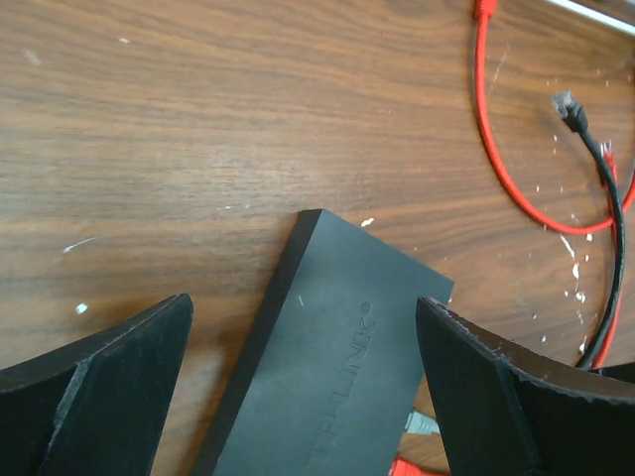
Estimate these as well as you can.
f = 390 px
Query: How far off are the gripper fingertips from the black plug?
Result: 10.7 inches
